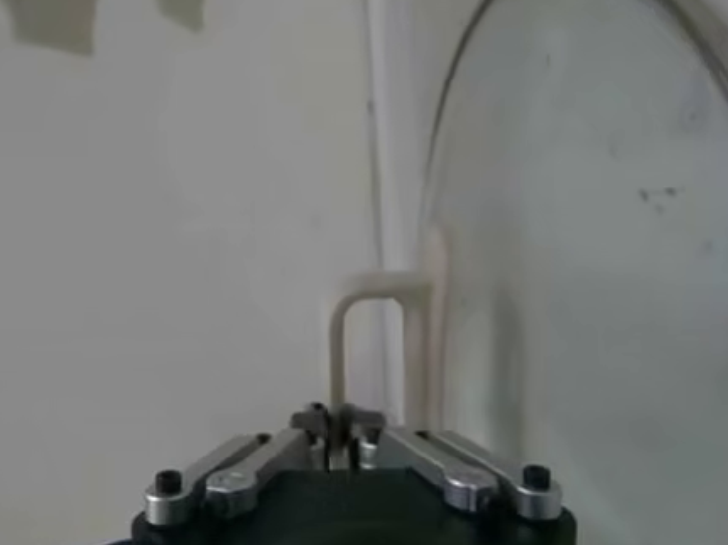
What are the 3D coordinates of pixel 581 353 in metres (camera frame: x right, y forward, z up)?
(0.069, 0.185, -0.026)

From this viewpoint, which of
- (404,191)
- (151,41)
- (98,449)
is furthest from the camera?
(98,449)

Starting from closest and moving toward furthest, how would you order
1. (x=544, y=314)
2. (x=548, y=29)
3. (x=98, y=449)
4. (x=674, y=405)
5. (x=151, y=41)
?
(x=674, y=405) → (x=548, y=29) → (x=544, y=314) → (x=151, y=41) → (x=98, y=449)

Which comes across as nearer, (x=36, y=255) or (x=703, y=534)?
(x=703, y=534)

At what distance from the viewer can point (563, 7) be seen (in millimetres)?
174

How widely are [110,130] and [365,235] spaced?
0.29 metres

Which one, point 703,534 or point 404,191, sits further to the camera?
point 404,191

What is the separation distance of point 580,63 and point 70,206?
54.7 centimetres

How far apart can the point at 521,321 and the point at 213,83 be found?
0.44 meters

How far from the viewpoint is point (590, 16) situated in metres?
0.16

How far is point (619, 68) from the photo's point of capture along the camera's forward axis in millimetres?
151

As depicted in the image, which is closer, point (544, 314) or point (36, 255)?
point (544, 314)

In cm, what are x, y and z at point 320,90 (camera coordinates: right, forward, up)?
(-4.6, 56.6, 18.5)

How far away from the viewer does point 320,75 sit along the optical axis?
56.2 centimetres

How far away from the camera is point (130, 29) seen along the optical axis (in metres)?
0.53

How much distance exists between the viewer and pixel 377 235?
0.60 meters

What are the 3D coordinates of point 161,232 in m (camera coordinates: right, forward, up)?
(-0.219, 0.581, 0.044)

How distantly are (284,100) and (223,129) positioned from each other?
6.9 centimetres

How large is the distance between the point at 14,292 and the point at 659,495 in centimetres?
63.5

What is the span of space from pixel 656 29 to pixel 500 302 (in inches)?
5.39

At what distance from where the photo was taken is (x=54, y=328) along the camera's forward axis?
593 millimetres

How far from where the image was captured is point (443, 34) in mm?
303

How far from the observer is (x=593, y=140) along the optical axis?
0.17m
